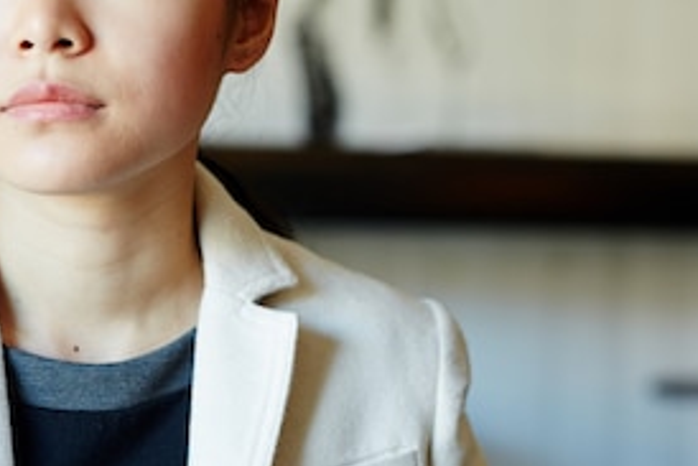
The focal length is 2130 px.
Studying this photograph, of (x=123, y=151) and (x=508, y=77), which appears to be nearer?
(x=123, y=151)

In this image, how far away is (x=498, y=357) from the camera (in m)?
4.01

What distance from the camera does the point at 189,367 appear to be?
104 centimetres

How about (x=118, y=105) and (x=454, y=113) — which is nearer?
(x=118, y=105)

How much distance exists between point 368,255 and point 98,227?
295 centimetres

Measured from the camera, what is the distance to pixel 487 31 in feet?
13.1

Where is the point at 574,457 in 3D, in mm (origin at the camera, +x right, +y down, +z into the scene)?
(430, 427, 4047)

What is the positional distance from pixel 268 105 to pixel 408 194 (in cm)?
39

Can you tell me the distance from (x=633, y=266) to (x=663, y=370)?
211 mm

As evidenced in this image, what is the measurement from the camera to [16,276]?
3.37 feet

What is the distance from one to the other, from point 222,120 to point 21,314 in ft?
0.82

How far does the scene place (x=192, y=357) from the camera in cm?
104

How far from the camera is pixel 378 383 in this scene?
105 cm

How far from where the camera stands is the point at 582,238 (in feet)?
13.3

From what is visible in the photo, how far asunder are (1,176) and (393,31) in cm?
302

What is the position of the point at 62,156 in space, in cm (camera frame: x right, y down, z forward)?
(-12, -3, 92)

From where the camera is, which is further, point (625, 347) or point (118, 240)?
point (625, 347)

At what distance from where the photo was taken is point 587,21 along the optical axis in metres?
4.02

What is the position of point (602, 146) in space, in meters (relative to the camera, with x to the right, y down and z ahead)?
(0.48, -0.16, 4.02)

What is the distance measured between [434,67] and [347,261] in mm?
397

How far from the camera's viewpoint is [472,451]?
107 cm
